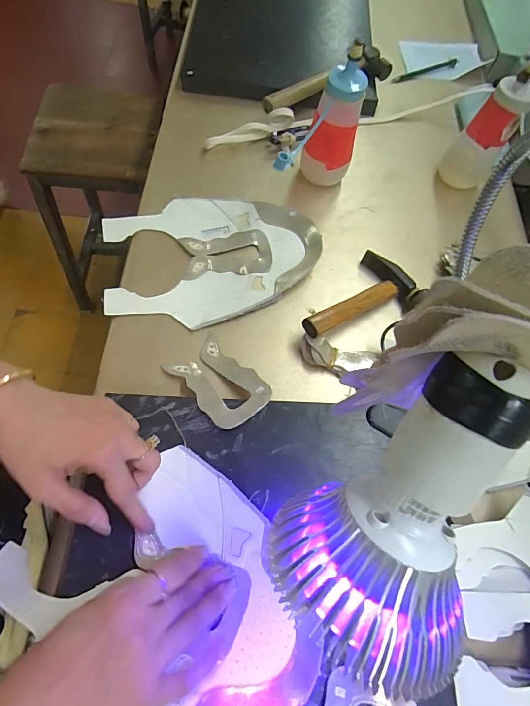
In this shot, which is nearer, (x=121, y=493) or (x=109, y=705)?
(x=109, y=705)

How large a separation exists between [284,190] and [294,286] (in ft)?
0.539

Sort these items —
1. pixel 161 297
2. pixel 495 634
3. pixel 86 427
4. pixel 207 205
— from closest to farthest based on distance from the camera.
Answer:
pixel 86 427
pixel 495 634
pixel 161 297
pixel 207 205

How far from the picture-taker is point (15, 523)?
0.328 m

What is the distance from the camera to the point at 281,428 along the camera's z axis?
34.5cm

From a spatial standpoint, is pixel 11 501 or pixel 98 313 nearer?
pixel 11 501

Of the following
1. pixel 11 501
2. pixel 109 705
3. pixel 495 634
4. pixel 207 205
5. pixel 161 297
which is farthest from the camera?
pixel 207 205

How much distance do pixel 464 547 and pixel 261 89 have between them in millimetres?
664

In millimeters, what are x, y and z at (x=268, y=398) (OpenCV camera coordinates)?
(3, 44, 354)

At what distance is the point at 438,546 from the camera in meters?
0.141

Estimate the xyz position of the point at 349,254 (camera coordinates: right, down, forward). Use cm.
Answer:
(10.9, -12.6, 46.7)

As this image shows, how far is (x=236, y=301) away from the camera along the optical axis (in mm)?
413

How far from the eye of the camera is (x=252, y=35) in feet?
2.171

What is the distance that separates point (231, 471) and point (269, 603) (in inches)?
4.12

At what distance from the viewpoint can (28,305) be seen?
1223 millimetres

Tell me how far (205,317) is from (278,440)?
6.21 inches

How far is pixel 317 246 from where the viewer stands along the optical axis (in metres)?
0.440

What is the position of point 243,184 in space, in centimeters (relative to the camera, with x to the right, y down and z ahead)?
(-2.9, -23.1, 49.8)

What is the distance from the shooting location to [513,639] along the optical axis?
0.317 m

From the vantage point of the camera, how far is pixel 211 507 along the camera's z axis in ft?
1.014

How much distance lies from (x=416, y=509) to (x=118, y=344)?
13.17 inches

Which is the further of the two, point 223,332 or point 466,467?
point 223,332

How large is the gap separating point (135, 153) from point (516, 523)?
875 millimetres
